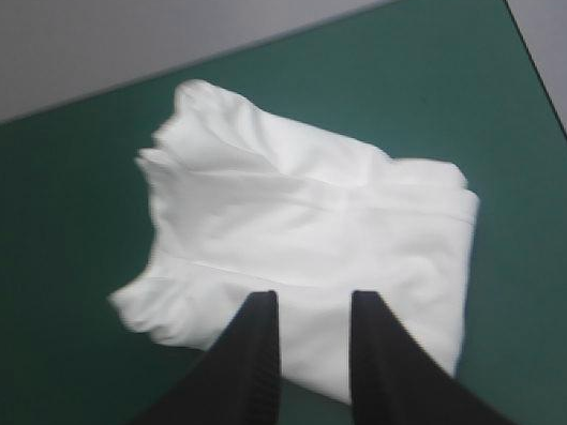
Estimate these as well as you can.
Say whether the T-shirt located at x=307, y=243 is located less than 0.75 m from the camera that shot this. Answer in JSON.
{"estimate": true}
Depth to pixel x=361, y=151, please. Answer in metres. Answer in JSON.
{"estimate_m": 0.413}
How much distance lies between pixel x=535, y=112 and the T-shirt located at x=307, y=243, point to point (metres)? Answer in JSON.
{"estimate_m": 0.205}
